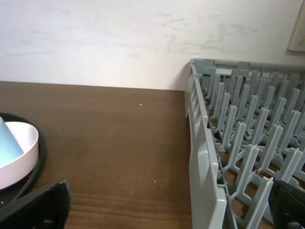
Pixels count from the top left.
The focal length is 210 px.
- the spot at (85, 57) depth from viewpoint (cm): 59.2
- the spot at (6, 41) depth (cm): 58.8
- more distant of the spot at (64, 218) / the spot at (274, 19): spot at (274, 19)
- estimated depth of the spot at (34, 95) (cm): 56.9
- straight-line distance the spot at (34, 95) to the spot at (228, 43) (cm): 53.8
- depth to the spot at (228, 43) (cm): 53.8
